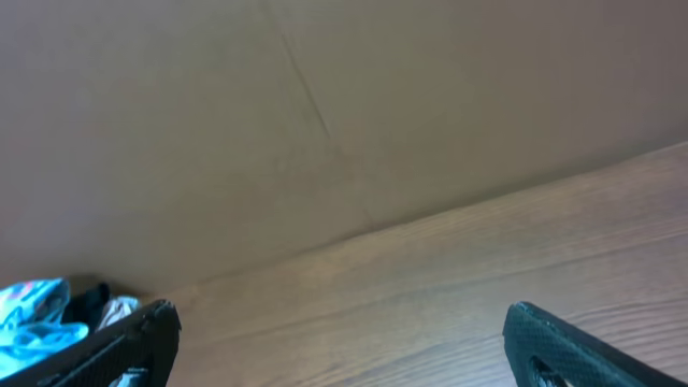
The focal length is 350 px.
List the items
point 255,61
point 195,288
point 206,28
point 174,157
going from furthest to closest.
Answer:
point 195,288 → point 174,157 → point 255,61 → point 206,28

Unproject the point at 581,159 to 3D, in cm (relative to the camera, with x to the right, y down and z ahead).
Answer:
(44.9, -6.0, 64.7)

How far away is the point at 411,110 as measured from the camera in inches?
21.55

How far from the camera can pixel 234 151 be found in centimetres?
56.9

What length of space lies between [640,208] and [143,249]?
0.914 m

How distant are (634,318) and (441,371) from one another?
26.3 cm

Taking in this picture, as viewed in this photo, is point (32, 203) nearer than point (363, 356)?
No

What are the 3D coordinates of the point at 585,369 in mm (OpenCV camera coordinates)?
(46, 33, 65)

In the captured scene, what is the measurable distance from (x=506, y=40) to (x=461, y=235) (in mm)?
337

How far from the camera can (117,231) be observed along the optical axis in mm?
678

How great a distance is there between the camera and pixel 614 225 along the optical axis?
555mm

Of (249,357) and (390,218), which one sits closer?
(249,357)

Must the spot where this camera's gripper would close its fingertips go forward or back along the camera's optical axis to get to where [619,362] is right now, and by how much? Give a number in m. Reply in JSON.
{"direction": "back", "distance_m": 0.034}

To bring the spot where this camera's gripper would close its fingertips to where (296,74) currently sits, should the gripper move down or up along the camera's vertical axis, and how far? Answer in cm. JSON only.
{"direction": "up", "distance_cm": 19.9}

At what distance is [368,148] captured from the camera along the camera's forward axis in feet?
1.939

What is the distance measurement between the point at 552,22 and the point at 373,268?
483mm

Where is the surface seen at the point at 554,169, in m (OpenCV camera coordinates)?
(0.405, -0.043, 0.658)

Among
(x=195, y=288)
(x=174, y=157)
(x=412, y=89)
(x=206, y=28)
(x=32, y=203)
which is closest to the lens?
(x=206, y=28)

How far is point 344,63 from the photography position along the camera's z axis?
0.486m

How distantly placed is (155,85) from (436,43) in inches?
15.50

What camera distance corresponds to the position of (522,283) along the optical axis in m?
0.543

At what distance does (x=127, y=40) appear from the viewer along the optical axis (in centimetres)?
43.6

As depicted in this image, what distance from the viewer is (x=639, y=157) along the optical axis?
0.625 m

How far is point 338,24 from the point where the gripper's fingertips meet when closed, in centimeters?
43.5

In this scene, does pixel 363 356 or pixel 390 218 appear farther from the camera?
pixel 390 218

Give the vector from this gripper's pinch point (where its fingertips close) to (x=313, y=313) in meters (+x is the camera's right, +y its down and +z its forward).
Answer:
(-0.051, 0.191, 0.553)

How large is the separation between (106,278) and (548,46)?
0.965 m
